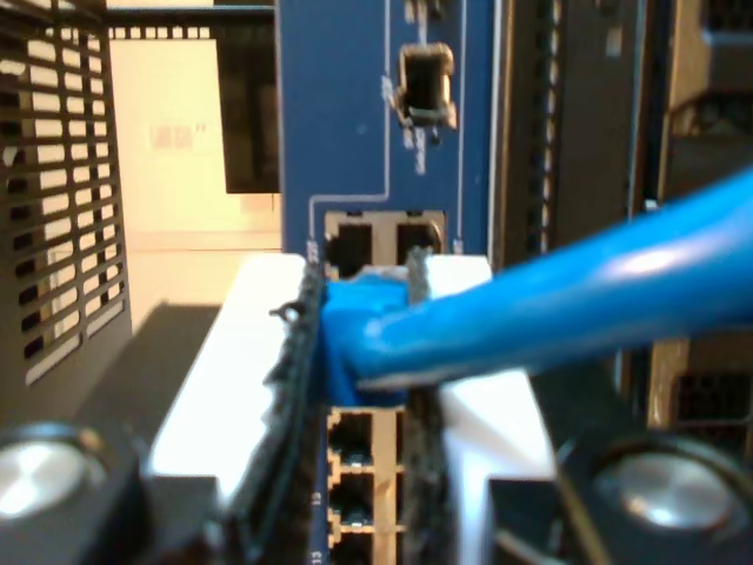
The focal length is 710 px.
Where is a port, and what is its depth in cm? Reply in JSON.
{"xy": [421, 100], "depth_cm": 14.6}
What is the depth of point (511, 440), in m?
0.07
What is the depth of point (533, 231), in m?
0.14
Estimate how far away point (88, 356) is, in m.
0.45
